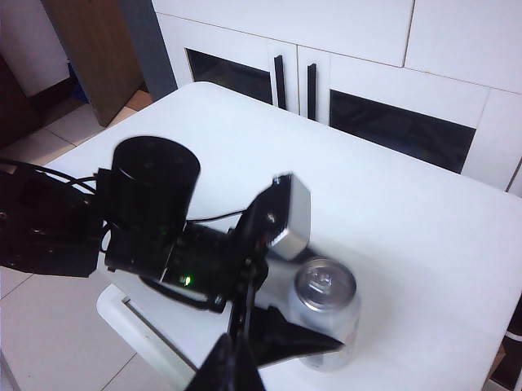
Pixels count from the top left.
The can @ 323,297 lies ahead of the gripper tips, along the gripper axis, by 15.9cm.
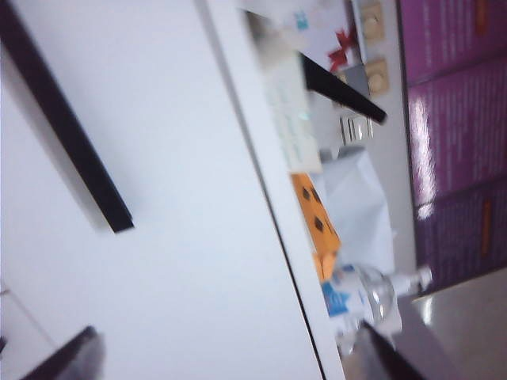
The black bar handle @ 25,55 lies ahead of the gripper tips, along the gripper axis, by 12.7cm.
